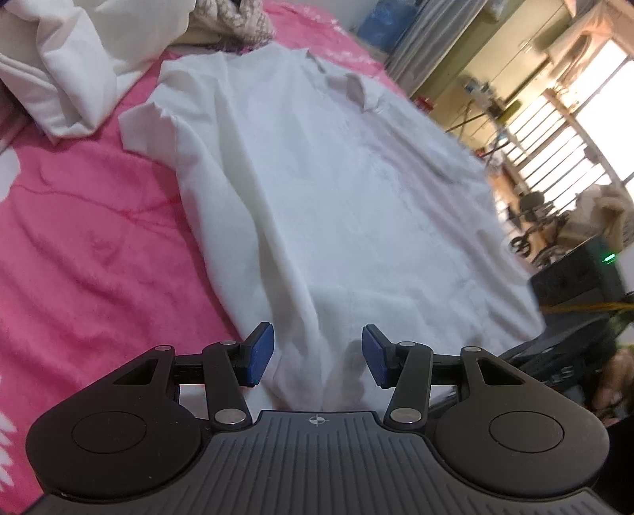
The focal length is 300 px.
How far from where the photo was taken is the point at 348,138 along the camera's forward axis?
350mm

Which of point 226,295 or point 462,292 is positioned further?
point 462,292

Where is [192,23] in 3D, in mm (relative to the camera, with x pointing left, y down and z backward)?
(167, -307, -262)

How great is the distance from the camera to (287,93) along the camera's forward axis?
338 millimetres

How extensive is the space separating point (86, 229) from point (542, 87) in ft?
9.166

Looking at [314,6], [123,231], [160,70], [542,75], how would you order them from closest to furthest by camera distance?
1. [123,231]
2. [160,70]
3. [314,6]
4. [542,75]

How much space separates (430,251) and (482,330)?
10.7cm

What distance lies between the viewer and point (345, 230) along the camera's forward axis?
263 mm

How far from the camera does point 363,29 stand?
4.438 feet

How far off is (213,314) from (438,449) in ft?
0.488

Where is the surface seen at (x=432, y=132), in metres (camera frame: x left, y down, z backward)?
(-0.182, -0.211, -0.430)

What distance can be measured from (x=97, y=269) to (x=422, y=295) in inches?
10.25

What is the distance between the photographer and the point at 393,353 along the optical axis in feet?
0.339

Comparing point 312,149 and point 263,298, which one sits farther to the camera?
point 312,149

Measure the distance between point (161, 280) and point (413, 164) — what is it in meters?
0.338

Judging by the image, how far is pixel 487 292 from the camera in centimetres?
31.7

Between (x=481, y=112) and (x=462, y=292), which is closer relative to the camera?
(x=462, y=292)

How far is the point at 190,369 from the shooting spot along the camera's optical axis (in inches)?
3.31

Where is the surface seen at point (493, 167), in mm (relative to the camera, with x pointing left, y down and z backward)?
(-1468, -787, -2116)

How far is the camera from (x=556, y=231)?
1.230m

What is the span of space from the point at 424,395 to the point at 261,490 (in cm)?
4.7

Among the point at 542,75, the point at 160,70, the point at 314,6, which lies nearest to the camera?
the point at 160,70

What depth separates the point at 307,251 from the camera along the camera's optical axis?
0.747 feet
